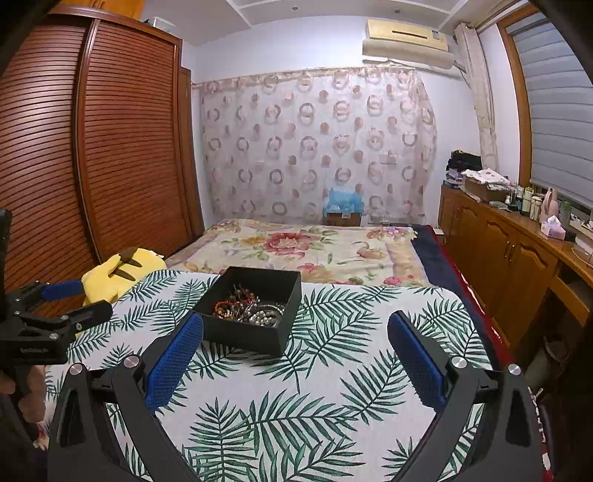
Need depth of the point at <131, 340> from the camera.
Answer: roughly 0.29 metres
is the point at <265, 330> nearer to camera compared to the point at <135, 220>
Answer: yes
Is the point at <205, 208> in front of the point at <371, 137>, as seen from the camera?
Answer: no
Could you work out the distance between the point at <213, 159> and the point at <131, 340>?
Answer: roughly 2.22 metres
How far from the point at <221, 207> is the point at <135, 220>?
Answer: roughly 1.45 metres
